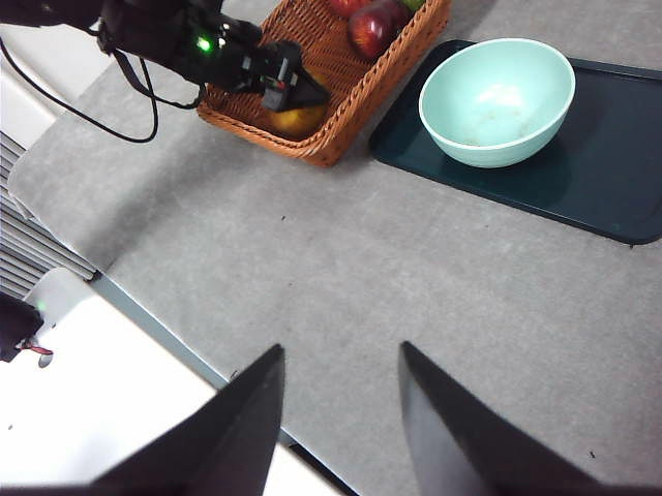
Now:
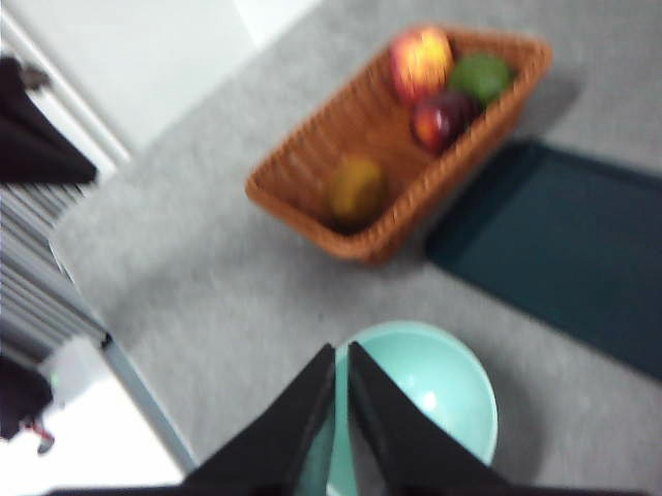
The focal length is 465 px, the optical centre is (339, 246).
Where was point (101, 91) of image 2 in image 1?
[29, 39]
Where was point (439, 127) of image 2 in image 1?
[372, 32]
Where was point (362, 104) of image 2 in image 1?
[299, 18]
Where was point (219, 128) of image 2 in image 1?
hidden
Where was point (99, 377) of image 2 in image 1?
[83, 295]
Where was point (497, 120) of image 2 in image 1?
[423, 21]
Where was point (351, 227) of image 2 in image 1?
[300, 133]
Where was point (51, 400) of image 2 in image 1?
[42, 323]
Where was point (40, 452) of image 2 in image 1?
[41, 366]
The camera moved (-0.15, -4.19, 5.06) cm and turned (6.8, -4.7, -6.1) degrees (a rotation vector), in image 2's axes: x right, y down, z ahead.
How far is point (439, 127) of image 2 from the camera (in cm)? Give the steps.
Match in image 1: (372, 32)
Lens distortion: small
With the camera's turn undone = (372, 32) rotated by (-6.8, 4.7, 6.1) degrees = (427, 100)
Shift in y = 100 − 127 = -27 px
Pixels from centre = 100 − 246 = -146 px
Depth = (focal length × move down − pixels from centre × move ahead) / shift = (465 × (-4.19) − (-146) × 5.06) / (-27) = (-1948.35 − (-738.76)) / (-27) = -1209.59 / (-27) = 44.8 cm
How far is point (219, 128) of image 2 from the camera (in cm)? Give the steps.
Match in image 1: hidden, so can't triangulate
Estimated depth ≈ 70.5 cm
